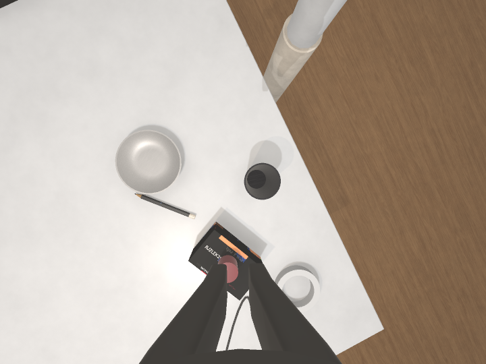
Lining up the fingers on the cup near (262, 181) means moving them 2.3 inches to the right and 2.2 inches up.
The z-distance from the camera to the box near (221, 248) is 18.6 inches.
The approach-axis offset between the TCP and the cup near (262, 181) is 15.7 inches.
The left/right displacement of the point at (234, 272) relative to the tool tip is 0.2 inches to the left.
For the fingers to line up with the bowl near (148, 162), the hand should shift 7.8 inches to the left.
